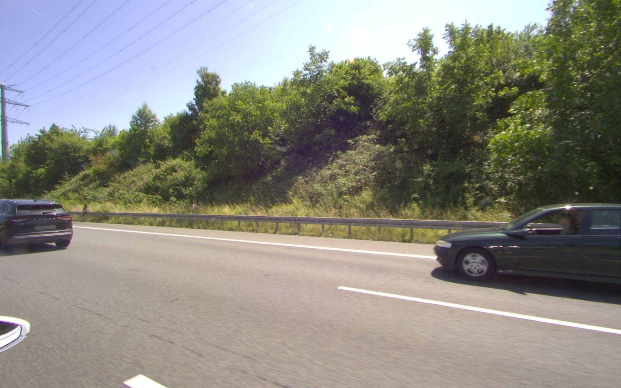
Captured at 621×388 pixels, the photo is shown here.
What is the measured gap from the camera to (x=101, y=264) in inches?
303

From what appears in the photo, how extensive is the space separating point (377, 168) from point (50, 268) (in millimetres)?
15801

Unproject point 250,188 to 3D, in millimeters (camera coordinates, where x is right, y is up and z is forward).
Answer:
(-4493, 834, 23433)

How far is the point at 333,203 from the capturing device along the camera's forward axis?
1714cm

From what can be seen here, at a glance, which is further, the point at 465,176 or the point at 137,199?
the point at 137,199

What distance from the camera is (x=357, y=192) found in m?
17.6

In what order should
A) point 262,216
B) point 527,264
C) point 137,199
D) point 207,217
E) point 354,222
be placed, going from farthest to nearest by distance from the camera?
point 137,199
point 207,217
point 262,216
point 354,222
point 527,264

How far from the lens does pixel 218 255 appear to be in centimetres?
902

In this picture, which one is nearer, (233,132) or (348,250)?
(348,250)

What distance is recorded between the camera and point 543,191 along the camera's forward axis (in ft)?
45.2

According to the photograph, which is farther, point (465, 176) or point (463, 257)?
point (465, 176)

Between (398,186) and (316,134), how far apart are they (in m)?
7.79

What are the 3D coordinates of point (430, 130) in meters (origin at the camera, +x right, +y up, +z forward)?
(6.88, 3.83, 18.17)

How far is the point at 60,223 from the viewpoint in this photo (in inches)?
396

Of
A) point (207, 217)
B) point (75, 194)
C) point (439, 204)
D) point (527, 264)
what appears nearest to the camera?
point (527, 264)

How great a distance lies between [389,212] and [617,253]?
10389mm

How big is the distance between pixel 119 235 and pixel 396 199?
13.1m

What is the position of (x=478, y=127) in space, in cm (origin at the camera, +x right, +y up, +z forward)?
(879, 366, 1667)

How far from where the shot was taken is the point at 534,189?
12859mm

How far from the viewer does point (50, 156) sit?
47936 mm

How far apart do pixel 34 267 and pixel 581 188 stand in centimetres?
1676

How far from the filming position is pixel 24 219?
9.21 meters

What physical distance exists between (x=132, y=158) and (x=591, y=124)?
4374 cm
